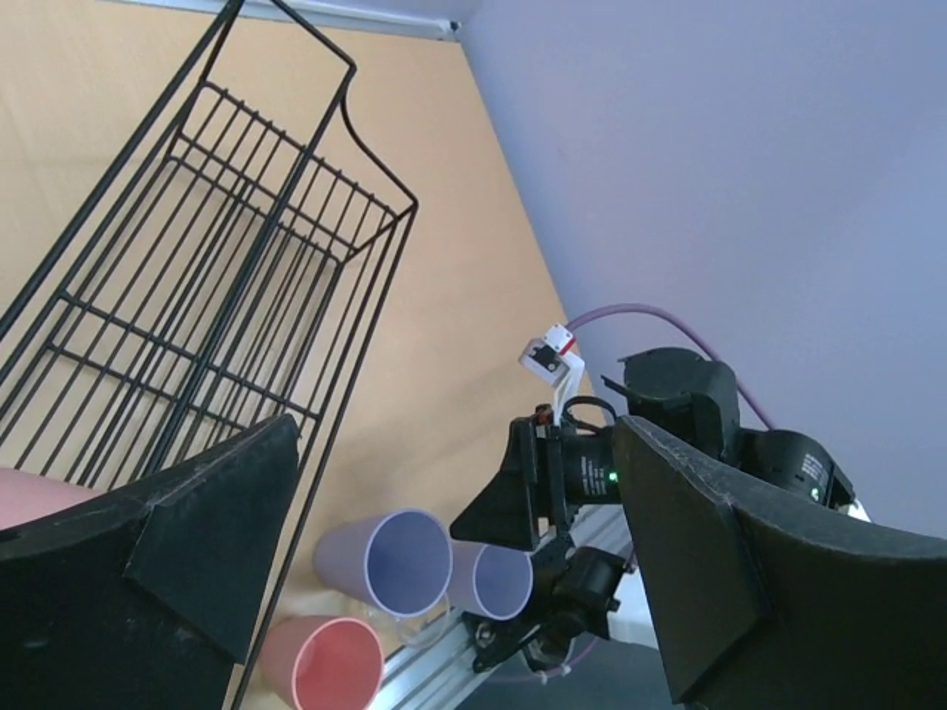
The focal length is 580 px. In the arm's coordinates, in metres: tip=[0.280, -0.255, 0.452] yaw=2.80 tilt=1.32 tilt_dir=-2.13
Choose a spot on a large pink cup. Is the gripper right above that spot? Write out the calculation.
Large pink cup: pixel (31, 496)
Spot straight below the gripper: (132, 528)
Error right in the image: about -0.080 m
Error up in the image: about -0.008 m (as if seen from straight overhead; perspective puts the point's pixel above the landing spot)
Image right, in the arm's axes = (cos(yaw), sin(yaw)) = (cos(2.80), sin(2.80)) = (-0.942, 0.335)
Image up, in the arm's axes = (-sin(yaw), cos(yaw)) = (-0.335, -0.942)
Move = error right * image right + error up * image up = -0.080 * (-0.942, 0.335) + (-0.008) * (-0.335, -0.942) = (0.078, -0.019) m
New position = tip + move = (0.280, -0.255) + (0.078, -0.019) = (0.358, -0.274) m
Length of the move = sqrt(0.078^2 + (-0.019)^2) = 0.080 m
Lined up (within 0.02 m)? 0.080 >= 0.02, so no
